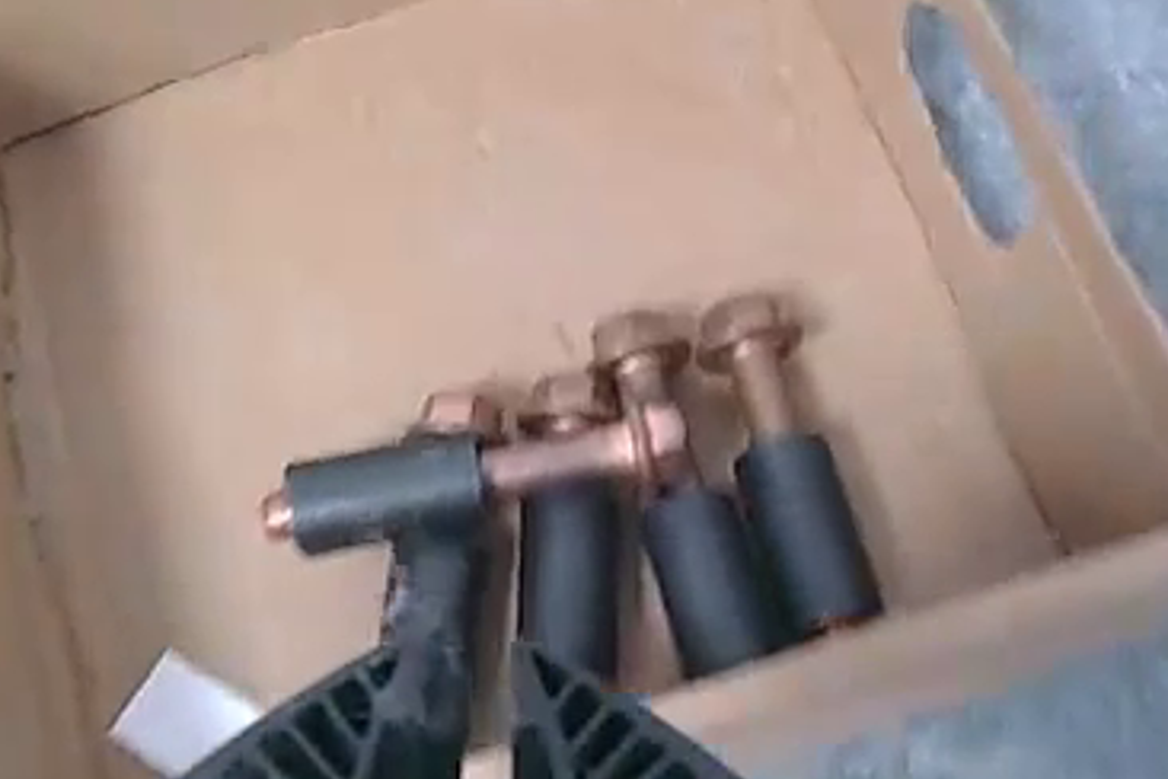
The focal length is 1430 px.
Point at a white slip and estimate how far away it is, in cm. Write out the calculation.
Pixel: (177, 707)
Edges: (151, 765), (216, 679)
Span in the image = sqrt((216 - 151)^2 + (765 - 679)^2) = 108 px
Actual span ≈ 1.9 cm
Distance from the camera = focal length * actual span / span in the image = 1430 * 1.9 / 108 = 25.2 cm
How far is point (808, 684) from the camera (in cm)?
19.4
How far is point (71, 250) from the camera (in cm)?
30.7
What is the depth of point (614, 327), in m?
0.27
